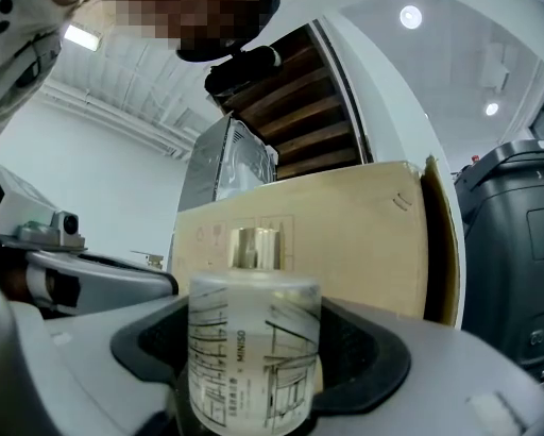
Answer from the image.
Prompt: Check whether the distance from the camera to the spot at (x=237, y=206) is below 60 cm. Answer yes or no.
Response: Yes

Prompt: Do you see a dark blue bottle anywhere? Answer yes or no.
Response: No

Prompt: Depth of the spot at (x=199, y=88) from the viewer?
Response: 130.0 cm

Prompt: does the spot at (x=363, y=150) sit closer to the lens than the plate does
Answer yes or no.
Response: Not in the image

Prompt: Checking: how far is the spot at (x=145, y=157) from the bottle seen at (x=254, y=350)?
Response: 292.2 cm

